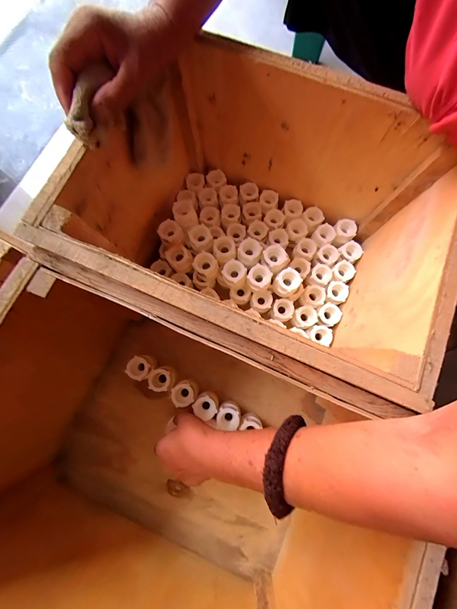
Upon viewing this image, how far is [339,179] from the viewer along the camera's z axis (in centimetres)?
37.6

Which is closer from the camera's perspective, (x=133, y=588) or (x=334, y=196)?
(x=133, y=588)

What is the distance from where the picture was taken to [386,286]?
1.018 feet

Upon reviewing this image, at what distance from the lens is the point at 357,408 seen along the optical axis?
21.1 centimetres

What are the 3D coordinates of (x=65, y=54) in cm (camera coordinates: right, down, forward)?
(-13.4, -20.7, 19.7)

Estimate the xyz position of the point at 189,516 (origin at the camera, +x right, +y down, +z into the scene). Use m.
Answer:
(-0.062, 0.348, 0.428)

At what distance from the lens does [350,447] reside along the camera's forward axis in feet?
0.604

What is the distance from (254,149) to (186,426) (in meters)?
0.432

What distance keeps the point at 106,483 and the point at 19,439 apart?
6.67 inches

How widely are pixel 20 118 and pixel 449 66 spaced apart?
0.898 metres

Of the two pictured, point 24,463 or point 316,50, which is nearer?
point 24,463

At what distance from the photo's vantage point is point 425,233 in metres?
0.266

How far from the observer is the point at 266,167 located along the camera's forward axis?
41.7 cm

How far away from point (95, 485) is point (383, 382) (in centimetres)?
48.1

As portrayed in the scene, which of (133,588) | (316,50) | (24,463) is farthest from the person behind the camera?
(316,50)

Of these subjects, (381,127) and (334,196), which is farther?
(334,196)

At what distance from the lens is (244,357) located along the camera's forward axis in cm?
22.2

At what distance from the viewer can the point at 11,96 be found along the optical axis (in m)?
0.658

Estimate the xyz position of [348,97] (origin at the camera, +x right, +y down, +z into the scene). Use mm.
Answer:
(137, -235, 262)

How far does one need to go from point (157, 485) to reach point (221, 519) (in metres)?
0.119

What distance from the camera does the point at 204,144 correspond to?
42.8 cm

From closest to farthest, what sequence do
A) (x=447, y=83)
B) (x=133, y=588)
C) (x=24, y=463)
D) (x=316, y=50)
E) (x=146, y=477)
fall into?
(x=447, y=83) → (x=133, y=588) → (x=24, y=463) → (x=146, y=477) → (x=316, y=50)

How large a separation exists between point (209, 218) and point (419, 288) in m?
0.366
